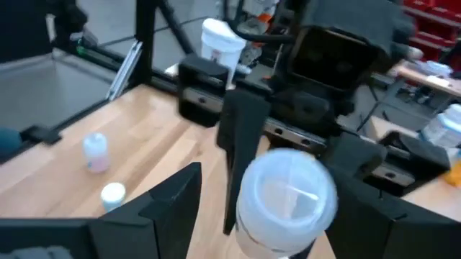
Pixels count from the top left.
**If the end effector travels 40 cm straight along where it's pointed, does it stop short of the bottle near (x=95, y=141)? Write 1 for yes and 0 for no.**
0

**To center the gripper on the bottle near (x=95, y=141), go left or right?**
Left

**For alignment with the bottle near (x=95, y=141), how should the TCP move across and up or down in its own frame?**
21.2 cm left; 7.9 cm down

